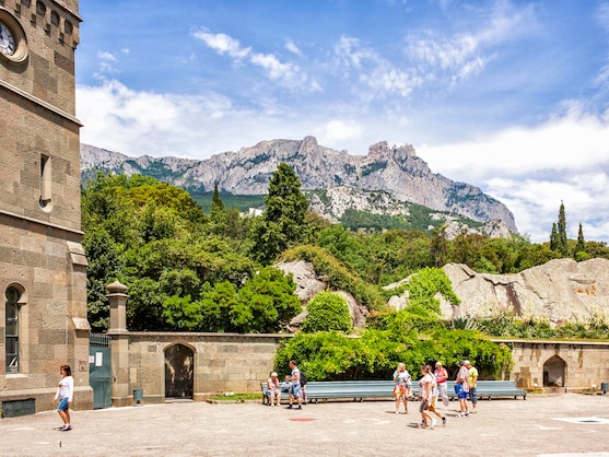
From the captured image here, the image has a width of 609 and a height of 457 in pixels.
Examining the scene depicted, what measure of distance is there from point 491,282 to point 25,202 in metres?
43.0

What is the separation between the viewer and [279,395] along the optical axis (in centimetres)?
2143

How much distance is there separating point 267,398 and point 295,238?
29.6m

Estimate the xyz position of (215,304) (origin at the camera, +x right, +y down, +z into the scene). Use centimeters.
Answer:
(-421, 362, 3011)

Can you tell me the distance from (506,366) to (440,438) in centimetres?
1519

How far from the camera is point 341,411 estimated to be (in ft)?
65.9

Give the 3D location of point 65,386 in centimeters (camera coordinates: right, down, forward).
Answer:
(-533, 351, 1409)

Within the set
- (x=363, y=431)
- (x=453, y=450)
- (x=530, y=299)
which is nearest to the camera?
(x=453, y=450)

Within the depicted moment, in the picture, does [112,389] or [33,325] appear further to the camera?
[112,389]

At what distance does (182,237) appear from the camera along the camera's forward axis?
3994cm

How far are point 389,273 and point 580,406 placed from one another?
55.4 meters

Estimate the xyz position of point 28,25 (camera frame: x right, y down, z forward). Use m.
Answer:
(-7.77, -5.72, 17.88)

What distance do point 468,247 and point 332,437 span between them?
6450 centimetres

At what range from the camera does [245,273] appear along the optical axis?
35.7m

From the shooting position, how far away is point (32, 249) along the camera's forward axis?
1753cm

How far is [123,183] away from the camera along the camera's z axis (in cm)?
7203

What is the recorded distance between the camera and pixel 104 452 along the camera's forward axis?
38.3 ft

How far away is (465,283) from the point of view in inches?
2090

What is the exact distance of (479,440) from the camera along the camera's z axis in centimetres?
1440

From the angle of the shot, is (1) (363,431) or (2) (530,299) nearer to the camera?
(1) (363,431)

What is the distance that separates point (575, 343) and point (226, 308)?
1668 centimetres

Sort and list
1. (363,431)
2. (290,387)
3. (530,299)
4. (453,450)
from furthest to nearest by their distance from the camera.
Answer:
(530,299)
(290,387)
(363,431)
(453,450)

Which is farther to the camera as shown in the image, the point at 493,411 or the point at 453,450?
the point at 493,411
